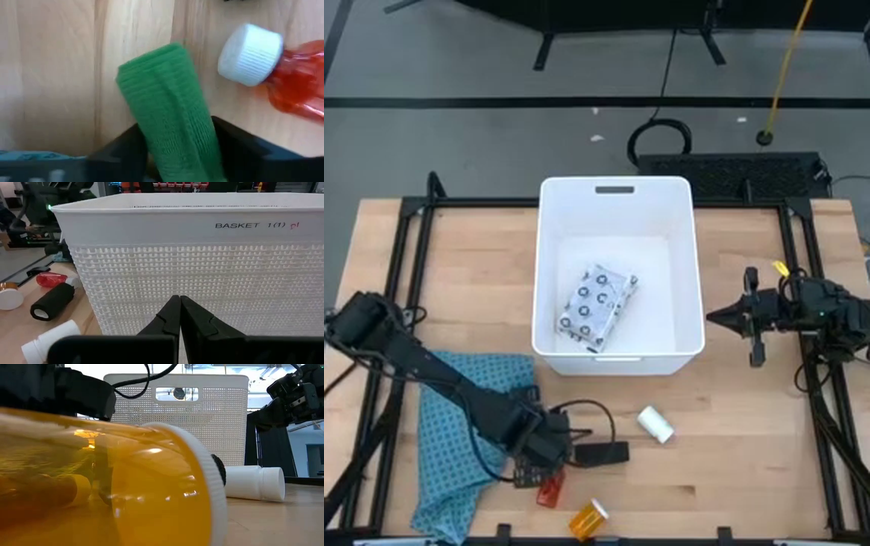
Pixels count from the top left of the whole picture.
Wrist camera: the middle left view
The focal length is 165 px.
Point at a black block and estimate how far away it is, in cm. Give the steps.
Position in the image: (53, 301)
Endpoints: (34, 318), (73, 287)
Size in the image = sqrt((73 - 34)^2 + (318 - 287)^2) = 50 px
Real size: about 10.0 cm
Depth = focal length * real size / size in the image = 165 * 10.0 / 50 = 33.0 cm
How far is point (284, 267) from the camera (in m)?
0.12
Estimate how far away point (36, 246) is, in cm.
71.0
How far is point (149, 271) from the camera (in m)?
0.12
